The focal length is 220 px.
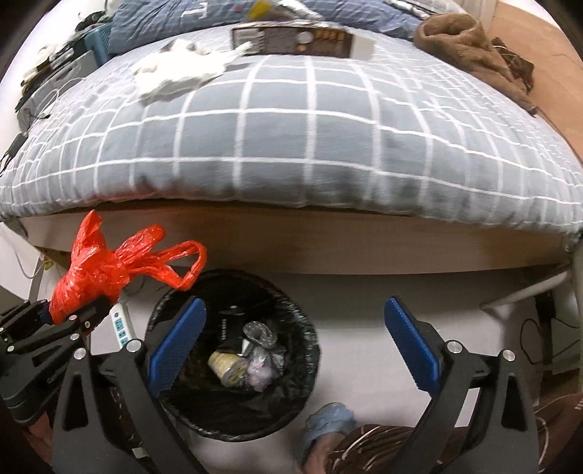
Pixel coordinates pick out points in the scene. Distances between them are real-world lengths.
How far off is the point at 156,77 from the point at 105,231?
0.237m

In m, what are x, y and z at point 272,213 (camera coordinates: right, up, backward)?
(-0.024, 0.023, -0.215)

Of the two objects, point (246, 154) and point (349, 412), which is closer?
point (246, 154)

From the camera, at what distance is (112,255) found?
0.134 m

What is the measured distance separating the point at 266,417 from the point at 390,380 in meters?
0.379

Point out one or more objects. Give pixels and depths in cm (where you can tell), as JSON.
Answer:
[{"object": "roll", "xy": [227, 366], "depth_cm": 42.1}, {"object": "grey checked cover", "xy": [291, 146], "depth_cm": 14.3}, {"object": "dark box", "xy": [291, 37]}, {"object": "black-lined trash bin", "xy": [233, 430]}, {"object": "brown garment", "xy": [466, 40]}, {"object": "blue slipper", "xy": [327, 419], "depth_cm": 38.8}]

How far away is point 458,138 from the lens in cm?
15.1

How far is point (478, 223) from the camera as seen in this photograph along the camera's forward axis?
175 millimetres

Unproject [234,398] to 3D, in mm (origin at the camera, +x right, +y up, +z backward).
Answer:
(-130, -332, -365)

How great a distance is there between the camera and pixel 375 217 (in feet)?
0.678

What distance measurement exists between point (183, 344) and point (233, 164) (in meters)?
0.119

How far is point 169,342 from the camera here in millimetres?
69

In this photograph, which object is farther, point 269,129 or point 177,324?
point 269,129

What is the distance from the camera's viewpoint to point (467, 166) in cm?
14.9

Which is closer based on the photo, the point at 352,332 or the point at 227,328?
the point at 227,328

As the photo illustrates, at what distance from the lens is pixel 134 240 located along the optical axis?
15.0cm

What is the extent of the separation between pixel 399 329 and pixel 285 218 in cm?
15.7

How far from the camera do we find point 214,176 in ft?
0.496
